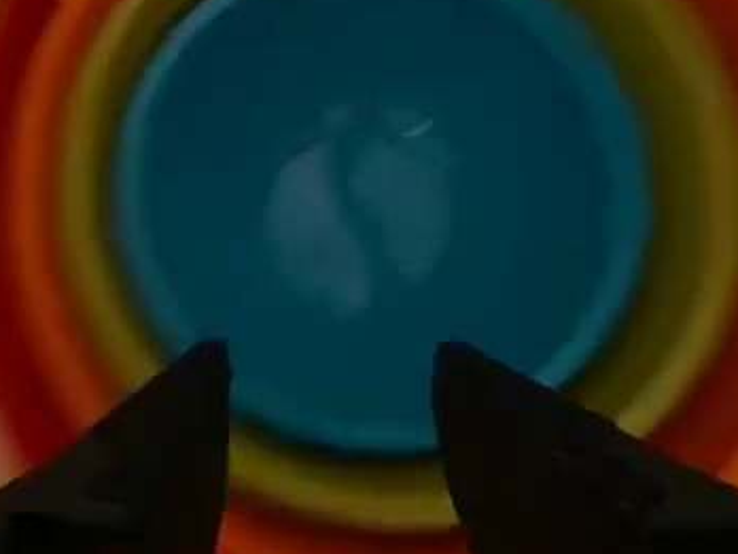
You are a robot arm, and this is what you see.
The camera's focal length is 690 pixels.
Relative to the camera, the blue bowl seen at x=387, y=185 sits at a depth of 21 cm.
As the crow flies, point x=435, y=523 to the blue bowl seen at x=387, y=185 is 10 cm.
Seen from the camera, point x=435, y=523 lies at a depth of 16 cm.
Ranking point x=471, y=41 and point x=187, y=504 by depth, the farther comes out as point x=471, y=41.
Point x=675, y=54 appears at a camera distance of 18 cm.
Point x=471, y=41 and point x=675, y=54 are 5 cm apart.
A string stretched from point x=539, y=272 to point x=200, y=102 would measure 10 cm.
A string stretched from point x=187, y=504 to point x=446, y=217 would measure 15 cm.
